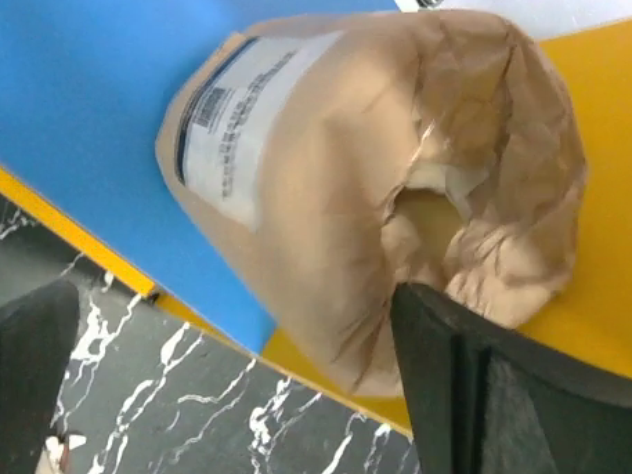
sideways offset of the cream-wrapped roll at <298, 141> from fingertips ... 0.02 meters right
